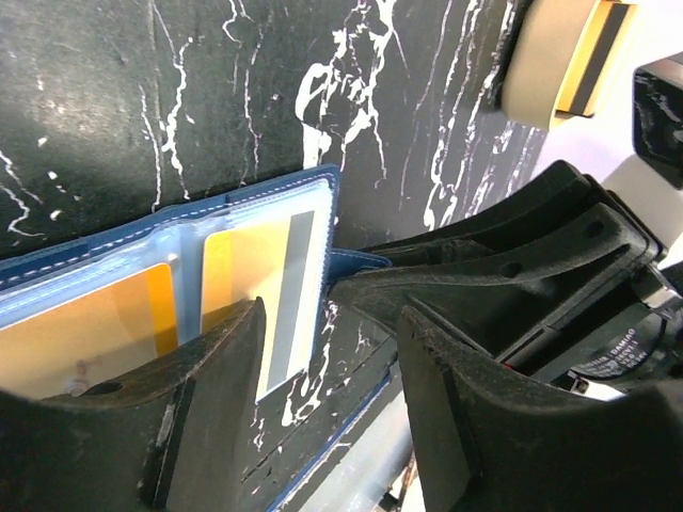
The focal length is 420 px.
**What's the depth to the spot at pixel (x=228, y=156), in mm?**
129

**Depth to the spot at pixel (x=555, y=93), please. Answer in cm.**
29.0

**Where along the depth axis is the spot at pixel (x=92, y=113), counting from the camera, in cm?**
9.2

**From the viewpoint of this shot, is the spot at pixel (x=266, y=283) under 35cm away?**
Yep.

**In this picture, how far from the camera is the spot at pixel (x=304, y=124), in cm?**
15.2

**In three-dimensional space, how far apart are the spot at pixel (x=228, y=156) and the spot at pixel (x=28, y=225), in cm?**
5.7

